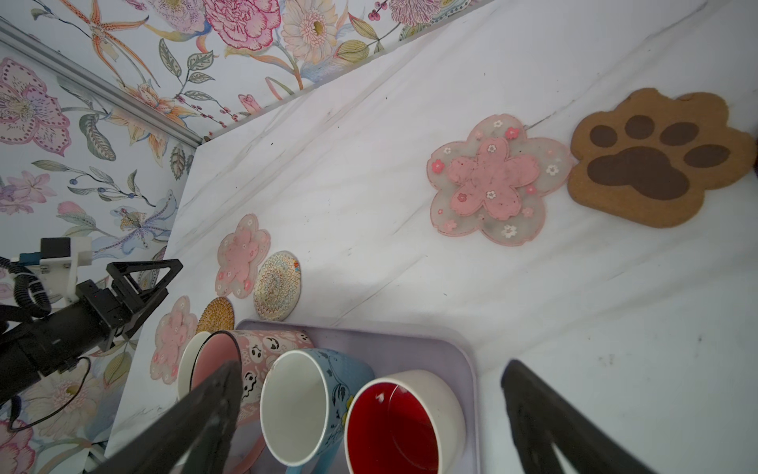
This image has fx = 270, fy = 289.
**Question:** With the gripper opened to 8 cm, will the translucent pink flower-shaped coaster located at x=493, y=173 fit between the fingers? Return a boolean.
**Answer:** false

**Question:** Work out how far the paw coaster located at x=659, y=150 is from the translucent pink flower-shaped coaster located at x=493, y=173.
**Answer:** approx. 13.5 cm

